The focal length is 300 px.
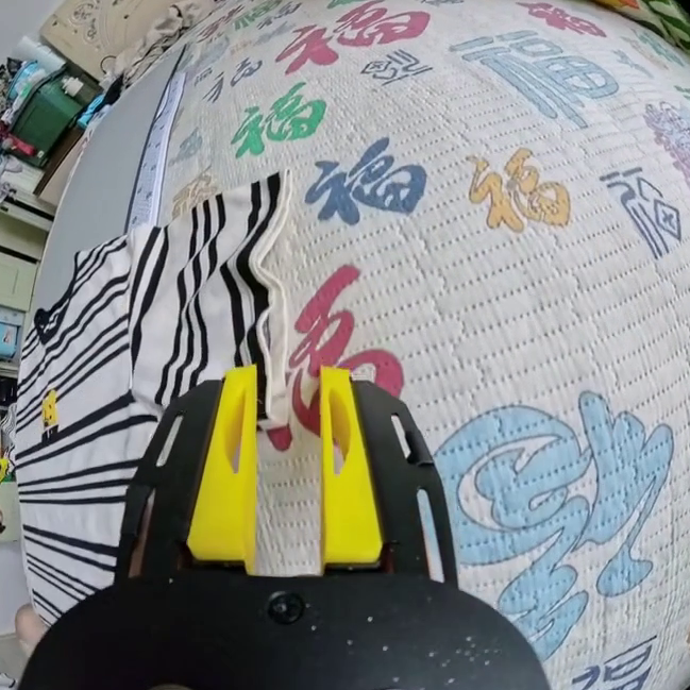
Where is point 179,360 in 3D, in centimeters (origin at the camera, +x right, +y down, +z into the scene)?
(-13.0, 1.0, 21.2)

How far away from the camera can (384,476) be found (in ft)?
0.244

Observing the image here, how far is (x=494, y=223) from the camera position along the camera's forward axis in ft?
0.534

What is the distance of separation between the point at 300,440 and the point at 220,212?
0.206m

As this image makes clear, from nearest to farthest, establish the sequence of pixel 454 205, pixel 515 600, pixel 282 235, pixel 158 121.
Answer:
1. pixel 515 600
2. pixel 454 205
3. pixel 282 235
4. pixel 158 121

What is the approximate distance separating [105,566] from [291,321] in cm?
32.1

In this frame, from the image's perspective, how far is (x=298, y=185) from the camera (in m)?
0.218

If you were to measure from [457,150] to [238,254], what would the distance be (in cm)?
17.7

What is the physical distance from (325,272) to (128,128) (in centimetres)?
68.0

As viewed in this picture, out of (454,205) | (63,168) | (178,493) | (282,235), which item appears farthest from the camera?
(63,168)

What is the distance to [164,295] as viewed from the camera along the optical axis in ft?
0.777

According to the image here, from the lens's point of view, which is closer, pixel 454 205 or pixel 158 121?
pixel 454 205

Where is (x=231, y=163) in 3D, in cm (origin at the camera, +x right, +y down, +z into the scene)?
(-10.6, -18.7, 26.0)

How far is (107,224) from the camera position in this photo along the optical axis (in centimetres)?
33.4

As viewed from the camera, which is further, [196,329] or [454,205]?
[196,329]

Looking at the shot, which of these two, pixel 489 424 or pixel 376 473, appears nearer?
pixel 376 473

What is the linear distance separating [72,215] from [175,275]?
0.521 m

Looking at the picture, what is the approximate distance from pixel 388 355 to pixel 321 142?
188mm

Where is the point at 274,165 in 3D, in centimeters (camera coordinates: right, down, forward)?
(-5.5, -15.8, 23.4)

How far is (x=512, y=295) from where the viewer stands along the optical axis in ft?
0.499

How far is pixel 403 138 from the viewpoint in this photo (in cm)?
19.7

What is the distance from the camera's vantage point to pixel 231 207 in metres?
0.235

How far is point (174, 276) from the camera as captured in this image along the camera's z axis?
0.784 ft
